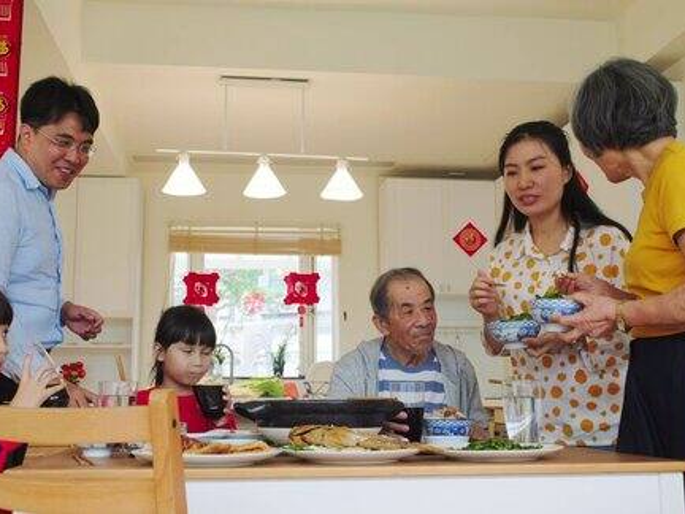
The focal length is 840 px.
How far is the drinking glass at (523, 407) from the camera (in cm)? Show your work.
Opposite edges: (518, 379), (522, 443)
Actual span: about 11.4 cm
Apparent span = sqrt((522 - 518)^2 + (443 - 379)^2) = 64 px
Depth = focal length * actual span / apparent span = 840 * 11.4 / 64 = 149.6 cm
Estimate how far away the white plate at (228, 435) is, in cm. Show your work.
Opposite edges: (185, 435), (260, 435)
Actual span: about 13.5 cm
Apparent span = 260 - 185 = 75 px
Depth = focal length * actual span / apparent span = 840 * 13.5 / 75 = 151.2 cm
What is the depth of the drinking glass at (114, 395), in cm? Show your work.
Opposite edges: (97, 394), (135, 394)
Actual span: about 7.0 cm
Apparent span = 135 - 97 = 38 px
Depth = focal length * actual span / apparent span = 840 * 7.0 / 38 = 154.7 cm
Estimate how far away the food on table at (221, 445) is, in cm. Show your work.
Opposite edges: (183, 445), (270, 448)
Actual span: about 13.4 cm
Apparent span = sqrt((270 - 183)^2 + (448 - 445)^2) = 87 px
Depth = focal length * actual span / apparent span = 840 * 13.4 / 87 = 129.4 cm
